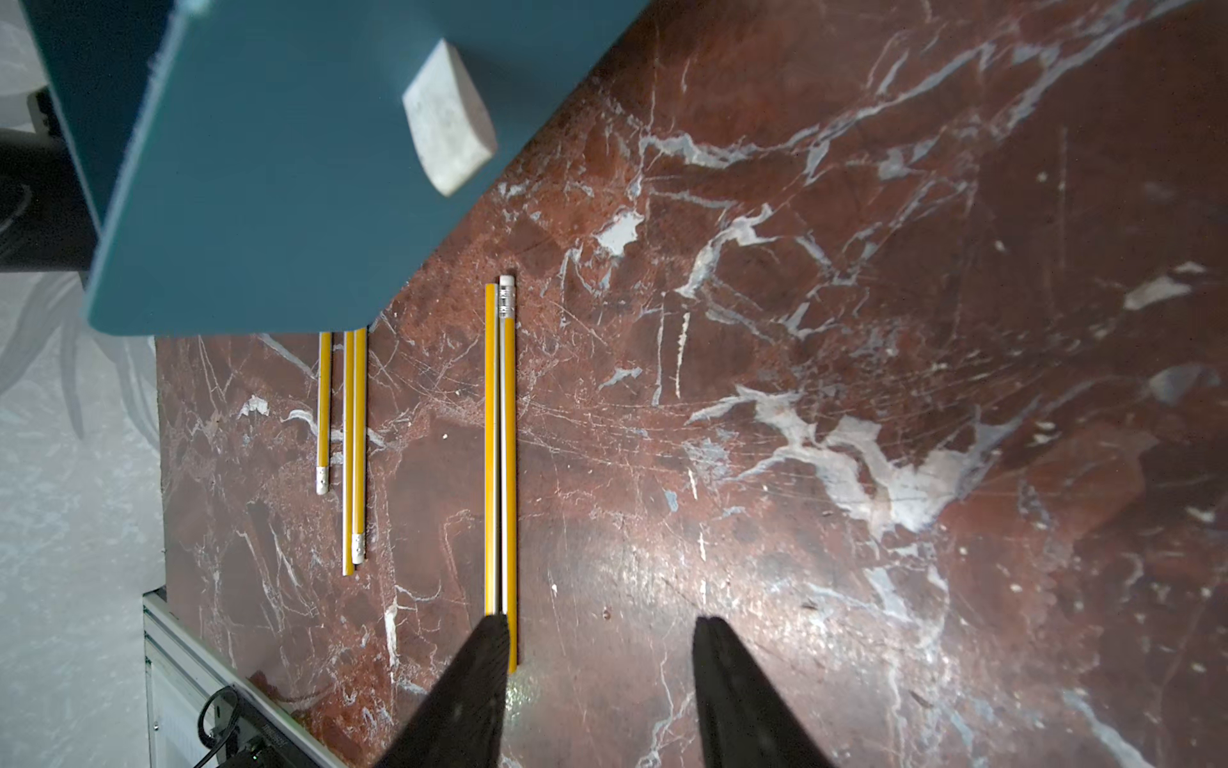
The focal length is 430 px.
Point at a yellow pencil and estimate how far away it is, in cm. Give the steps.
Location: (505, 278)
Endpoints: (506, 275), (509, 672)
Size in pixels = √((509 − 506)² + (672 − 275)²) = 397 px
Physical size ≈ 19.0 cm
Distance = focal length × physical size ÷ size in pixels = 430 × 19.0 ÷ 397 = 20.6 cm
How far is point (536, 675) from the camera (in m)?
0.22
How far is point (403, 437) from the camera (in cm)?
26.3
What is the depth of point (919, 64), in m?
0.13
